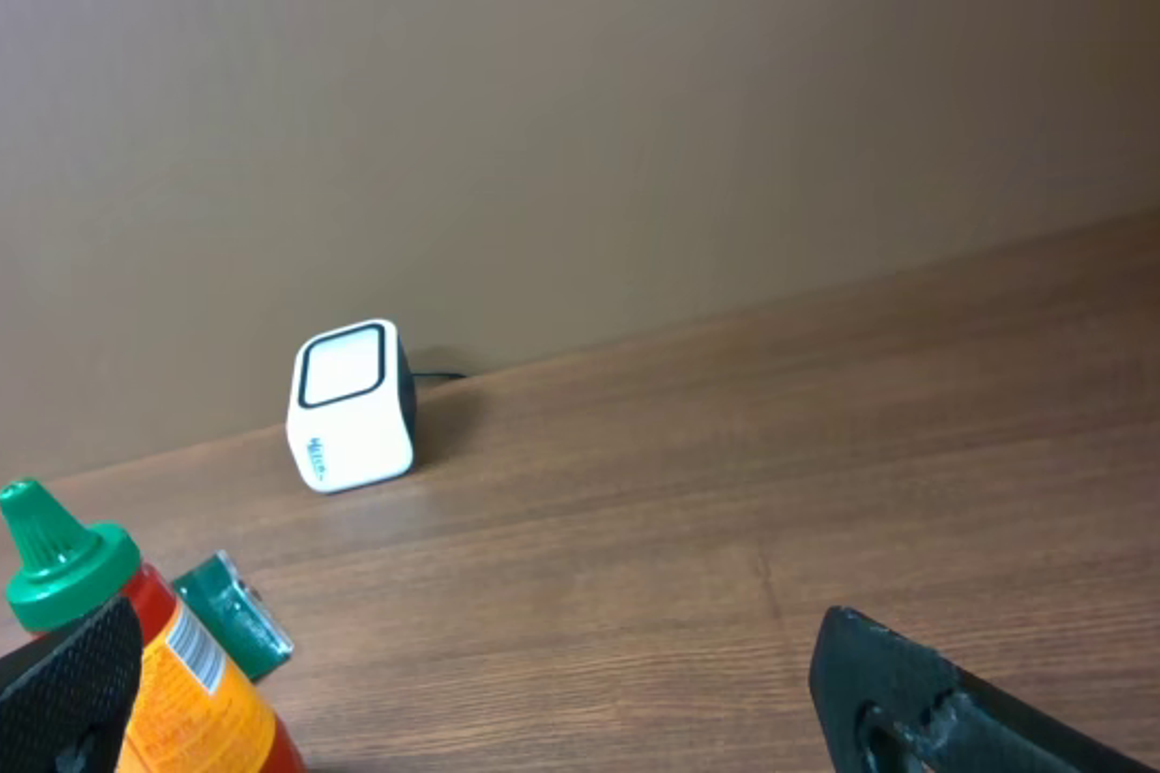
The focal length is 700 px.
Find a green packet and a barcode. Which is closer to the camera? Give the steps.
Green packet: at (222, 600), depth ≈ 43.6 cm
Barcode: at (194, 647), depth ≈ 25.0 cm
Comparison: 25.0 < 43.6
Answer: barcode
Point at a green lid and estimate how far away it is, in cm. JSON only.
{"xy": [80, 559], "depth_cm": 21.8}
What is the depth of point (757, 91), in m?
0.515
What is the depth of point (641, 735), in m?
0.279
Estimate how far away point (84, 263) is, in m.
0.623
